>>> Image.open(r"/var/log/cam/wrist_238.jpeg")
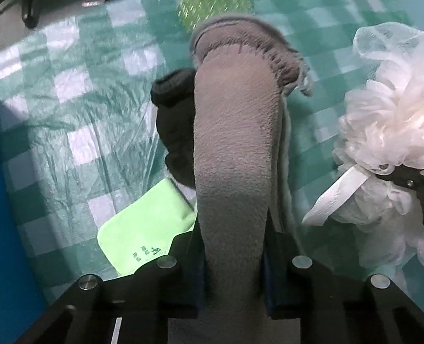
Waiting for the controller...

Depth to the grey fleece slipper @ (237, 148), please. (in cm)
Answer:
10.7 centimeters
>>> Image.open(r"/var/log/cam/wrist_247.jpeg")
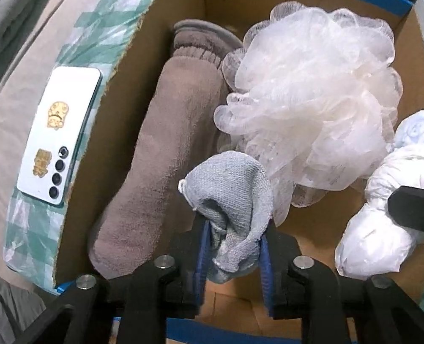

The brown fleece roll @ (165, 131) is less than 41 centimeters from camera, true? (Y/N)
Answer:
Y
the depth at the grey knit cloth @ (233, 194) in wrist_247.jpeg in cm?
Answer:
10.5 centimeters
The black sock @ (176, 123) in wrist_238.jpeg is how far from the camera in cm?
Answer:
19.0 centimeters
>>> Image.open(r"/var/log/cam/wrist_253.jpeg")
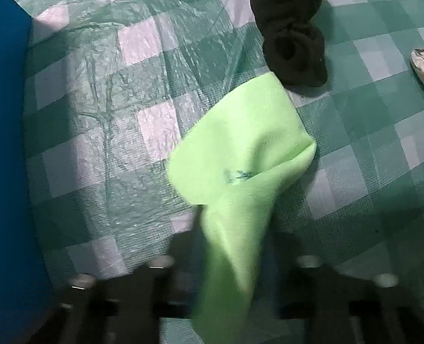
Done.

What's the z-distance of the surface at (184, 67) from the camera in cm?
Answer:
13.5 centimeters
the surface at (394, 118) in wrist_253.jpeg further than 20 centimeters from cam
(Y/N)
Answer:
N
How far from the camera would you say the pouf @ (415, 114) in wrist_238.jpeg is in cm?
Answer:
13.0 centimeters
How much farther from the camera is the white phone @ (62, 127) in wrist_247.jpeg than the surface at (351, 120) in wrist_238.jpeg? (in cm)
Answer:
9.4 centimeters
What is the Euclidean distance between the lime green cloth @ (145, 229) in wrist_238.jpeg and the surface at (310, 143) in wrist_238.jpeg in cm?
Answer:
17.1 centimeters
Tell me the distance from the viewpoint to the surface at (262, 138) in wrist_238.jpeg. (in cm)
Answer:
11.2 centimeters
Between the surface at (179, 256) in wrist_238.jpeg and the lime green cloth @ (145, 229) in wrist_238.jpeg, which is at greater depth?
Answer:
The lime green cloth @ (145, 229) in wrist_238.jpeg
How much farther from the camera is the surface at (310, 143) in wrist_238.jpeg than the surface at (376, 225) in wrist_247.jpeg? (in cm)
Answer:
14.4 centimeters
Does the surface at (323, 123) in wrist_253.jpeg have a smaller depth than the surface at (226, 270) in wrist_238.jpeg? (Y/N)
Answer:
N
